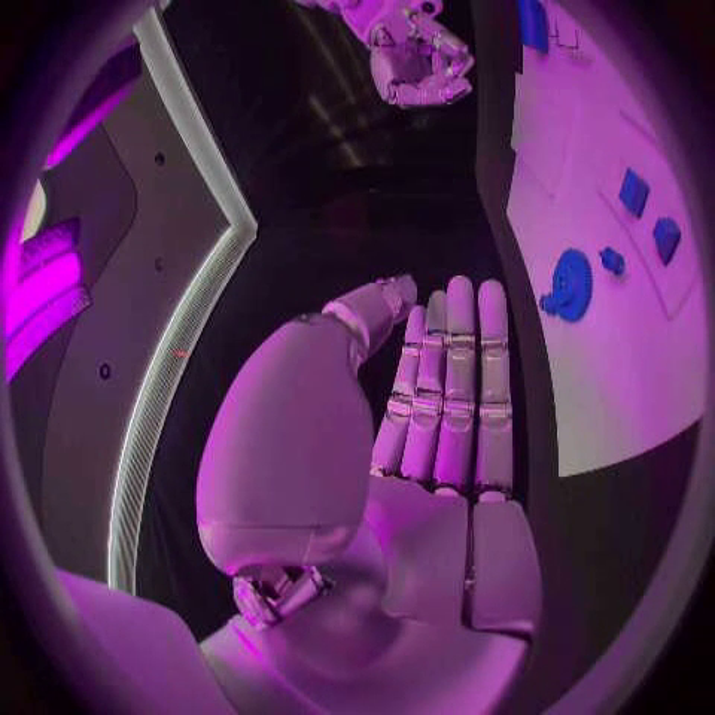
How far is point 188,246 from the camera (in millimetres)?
1041

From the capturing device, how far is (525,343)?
0.928 feet

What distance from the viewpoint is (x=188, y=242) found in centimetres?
103.7

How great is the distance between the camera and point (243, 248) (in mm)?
1315

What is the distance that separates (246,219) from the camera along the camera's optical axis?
4.422 feet

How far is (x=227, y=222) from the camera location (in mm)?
1247

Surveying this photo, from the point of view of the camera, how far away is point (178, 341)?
98.6cm

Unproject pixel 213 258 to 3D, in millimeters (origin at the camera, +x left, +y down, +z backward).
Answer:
(1038, -565, -1163)

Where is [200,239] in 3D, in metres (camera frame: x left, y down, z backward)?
(1.149, -0.685, -1.104)

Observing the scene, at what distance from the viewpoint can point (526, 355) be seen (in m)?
0.276

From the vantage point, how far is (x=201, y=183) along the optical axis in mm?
1045

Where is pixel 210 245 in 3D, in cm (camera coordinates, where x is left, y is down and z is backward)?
(109.0, -66.1, -116.7)
